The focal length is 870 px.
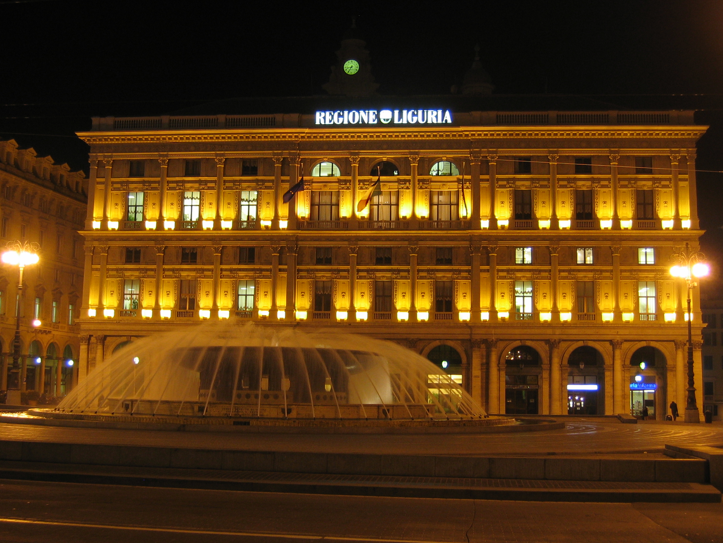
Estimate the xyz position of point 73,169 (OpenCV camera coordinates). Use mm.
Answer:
(-25420, -8998, 76293)

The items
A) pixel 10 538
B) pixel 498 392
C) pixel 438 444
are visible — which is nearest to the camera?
pixel 10 538

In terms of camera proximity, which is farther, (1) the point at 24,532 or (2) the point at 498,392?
(2) the point at 498,392

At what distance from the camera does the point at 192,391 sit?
26.8 metres

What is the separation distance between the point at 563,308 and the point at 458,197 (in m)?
10.2

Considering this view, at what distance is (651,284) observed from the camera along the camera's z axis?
56955mm

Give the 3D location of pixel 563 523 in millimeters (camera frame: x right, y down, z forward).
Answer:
(2881, 3591, 12329)

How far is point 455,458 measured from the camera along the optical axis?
1557cm

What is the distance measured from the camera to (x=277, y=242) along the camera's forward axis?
58854mm

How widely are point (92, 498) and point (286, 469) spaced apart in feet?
11.9

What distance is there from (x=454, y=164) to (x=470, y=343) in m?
12.2

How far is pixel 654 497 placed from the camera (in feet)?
46.8

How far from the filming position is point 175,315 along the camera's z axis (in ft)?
194

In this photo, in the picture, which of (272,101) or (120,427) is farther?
(272,101)

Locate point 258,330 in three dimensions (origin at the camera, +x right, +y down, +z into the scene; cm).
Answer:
(-393, 225, 3292)

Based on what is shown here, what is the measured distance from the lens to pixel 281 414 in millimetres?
25578

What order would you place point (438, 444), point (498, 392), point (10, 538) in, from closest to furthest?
1. point (10, 538)
2. point (438, 444)
3. point (498, 392)

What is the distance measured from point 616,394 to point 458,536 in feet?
156

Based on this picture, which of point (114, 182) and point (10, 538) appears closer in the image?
point (10, 538)

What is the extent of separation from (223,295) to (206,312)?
164 cm

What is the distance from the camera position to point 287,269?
58.6 metres

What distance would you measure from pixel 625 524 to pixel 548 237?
46.3 m

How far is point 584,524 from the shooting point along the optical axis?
40.5ft
